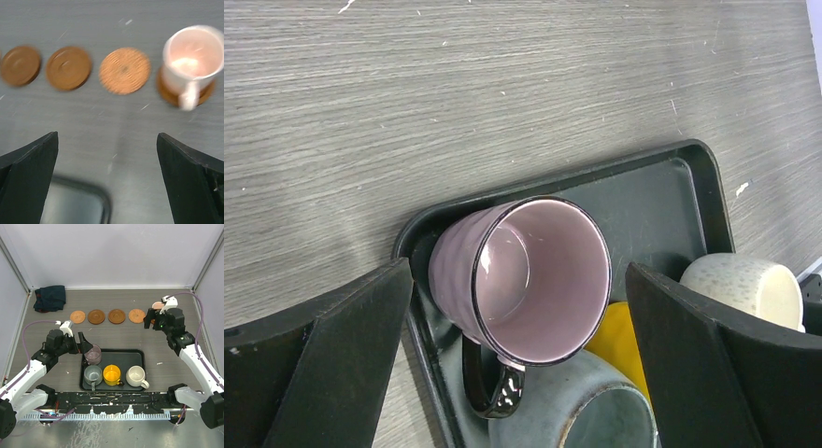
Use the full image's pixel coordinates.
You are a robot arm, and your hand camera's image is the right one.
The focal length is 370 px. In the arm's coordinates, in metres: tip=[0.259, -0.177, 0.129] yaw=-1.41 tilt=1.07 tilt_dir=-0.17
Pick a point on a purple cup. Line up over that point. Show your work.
Purple cup: pixel (458, 269)
Going straight down, the gripper lands at: (435, 265)
Error right in the picture ≈ -0.007 m (measured in the arm's xy plane; from this camera angle, the point appears right of the landing spot)
Error up in the picture ≈ -0.002 m
Picture right, in the arm's axes = (cos(yaw), sin(yaw)) = (cos(-1.41), sin(-1.41)) = (0.160, -0.987)
Picture up, in the arm's axes = (-sin(yaw), cos(yaw)) = (0.987, 0.160)
Move = error right × picture right + error up × picture up = -0.007 × (0.160, -0.987) + (-0.002) × (0.987, 0.160) = (-0.003, 0.007) m
Target = tip + move = (0.259, -0.177) + (-0.003, 0.007) = (0.256, -0.170) m
Length of the move = √((-0.003)² + 0.007²) = 0.008 m
Lined up before moving (within 0.02 m)? 0.008 < 0.02, so yes
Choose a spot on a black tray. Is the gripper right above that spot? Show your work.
Black tray: pixel (672, 195)
Going straight down, the gripper lands at: (435, 265)
Error right in the picture ≈ 0.250 m
Error up in the picture ≈ 0.072 m
Picture right, in the arm's axes = (cos(yaw), sin(yaw)) = (cos(-1.41), sin(-1.41)) = (0.160, -0.987)
Picture up, in the arm's axes = (-sin(yaw), cos(yaw)) = (0.987, 0.160)
Move = error right × picture right + error up × picture up = 0.250 × (0.160, -0.987) + 0.072 × (0.987, 0.160) = (0.111, -0.235) m
Target = tip + move = (0.259, -0.177) + (0.111, -0.235) = (0.370, -0.412) m
Length of the move = √(0.111² + (-0.235)²) = 0.260 m
Lined up (within 0.02 m)? 0.260 ≥ 0.02, so no
